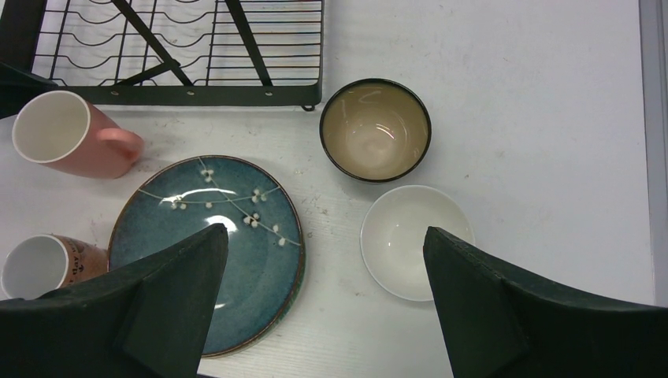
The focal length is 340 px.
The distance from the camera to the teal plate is 39.3 centimeters.
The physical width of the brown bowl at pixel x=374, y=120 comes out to 12.3 centimeters.
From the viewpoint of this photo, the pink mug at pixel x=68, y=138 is 40.2 centimeters away.
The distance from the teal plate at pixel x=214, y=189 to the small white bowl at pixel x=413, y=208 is 22.8 centimeters.
